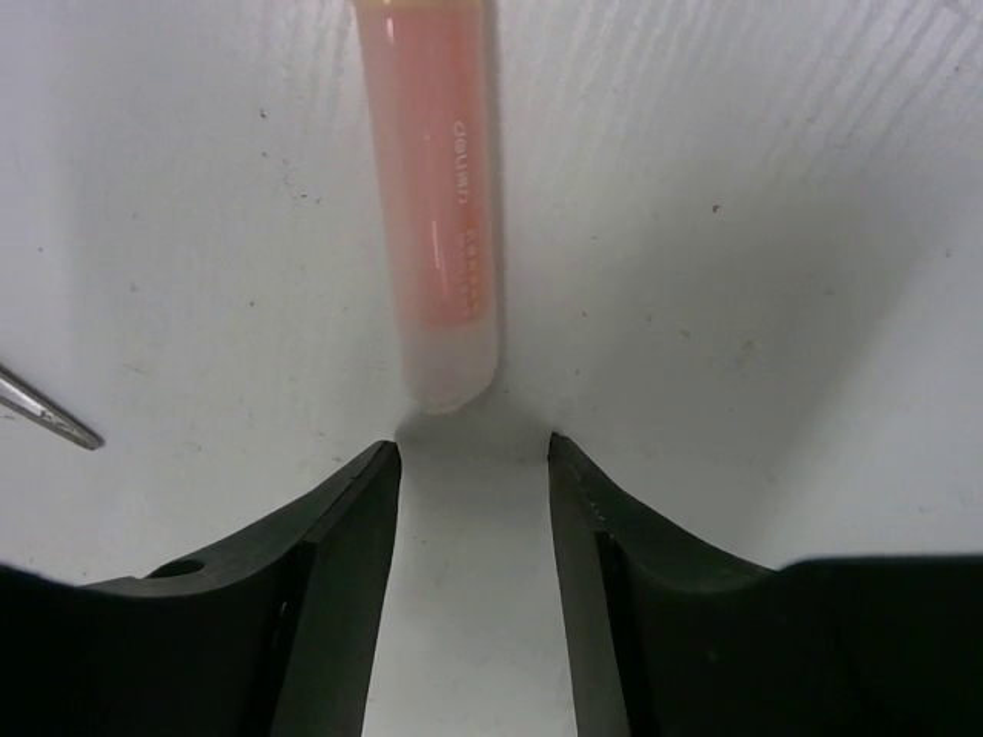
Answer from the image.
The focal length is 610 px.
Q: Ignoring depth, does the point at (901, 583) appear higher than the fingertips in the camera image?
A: No.
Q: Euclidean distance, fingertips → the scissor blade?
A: Approx. 12.2 cm.
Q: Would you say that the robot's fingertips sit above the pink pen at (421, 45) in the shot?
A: No.
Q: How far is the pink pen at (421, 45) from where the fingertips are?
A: Approx. 8.9 cm.
